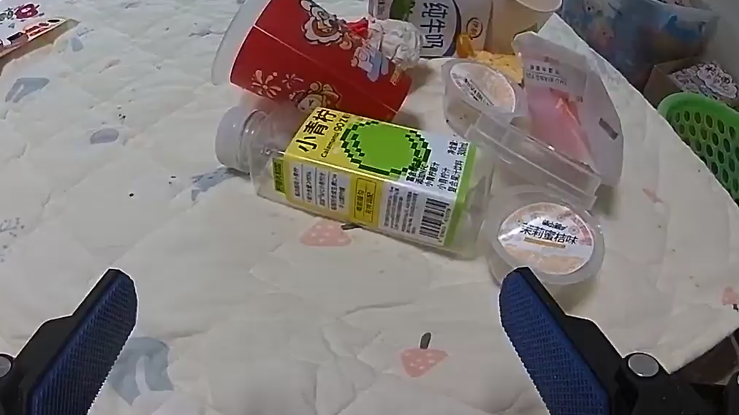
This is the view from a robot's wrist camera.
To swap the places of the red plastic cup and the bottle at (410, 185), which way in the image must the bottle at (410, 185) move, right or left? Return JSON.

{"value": "left"}

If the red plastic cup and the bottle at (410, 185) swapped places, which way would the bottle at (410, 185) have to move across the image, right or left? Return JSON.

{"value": "left"}

